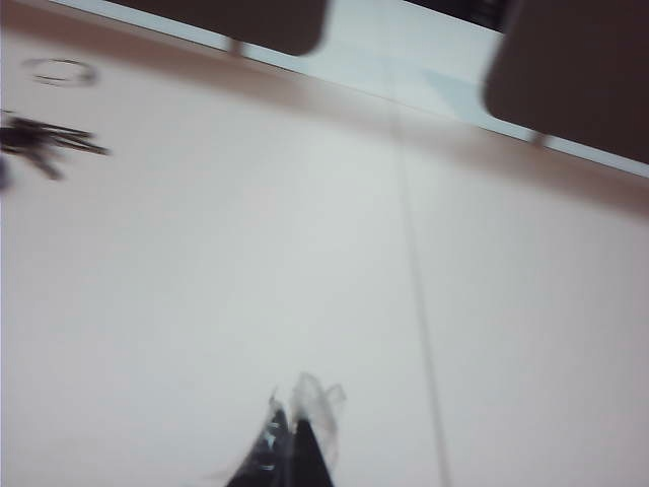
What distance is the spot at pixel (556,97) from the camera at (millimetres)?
About 565 mm
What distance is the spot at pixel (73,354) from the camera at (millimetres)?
About 218 mm
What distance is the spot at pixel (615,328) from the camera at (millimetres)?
About 347 mm
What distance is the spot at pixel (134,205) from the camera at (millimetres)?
About 311 mm
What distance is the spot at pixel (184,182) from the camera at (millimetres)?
About 345 mm
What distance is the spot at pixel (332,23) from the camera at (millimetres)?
About 808 mm
